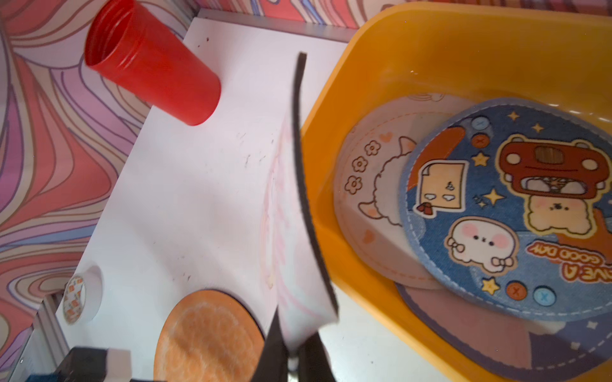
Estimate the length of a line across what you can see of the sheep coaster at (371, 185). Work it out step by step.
True size ≈ 20.0 cm
Edge pixels: (381, 275), (411, 96)
Apparent size = √((411 − 381)² + (275 − 96)²) = 181 px
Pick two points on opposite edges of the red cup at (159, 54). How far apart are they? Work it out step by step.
True size ≈ 10.1 cm
Edge pixels: (134, 94), (174, 33)
Apparent size = √((174 − 134)² + (94 − 33)²) = 73 px
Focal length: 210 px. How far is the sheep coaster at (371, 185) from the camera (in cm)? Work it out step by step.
Depth = focal length × true size / apparent size = 210 × 20.0 / 181 = 23.2 cm
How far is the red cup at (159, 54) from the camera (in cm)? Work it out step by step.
Depth = focal length × true size / apparent size = 210 × 10.1 / 73 = 29.1 cm
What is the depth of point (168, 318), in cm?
34.2
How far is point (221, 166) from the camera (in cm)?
36.4
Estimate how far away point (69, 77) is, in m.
0.404
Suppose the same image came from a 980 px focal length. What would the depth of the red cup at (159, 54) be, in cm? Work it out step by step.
Depth = focal length × true size / apparent size = 980 × 10.1 / 73 = 135.6 cm
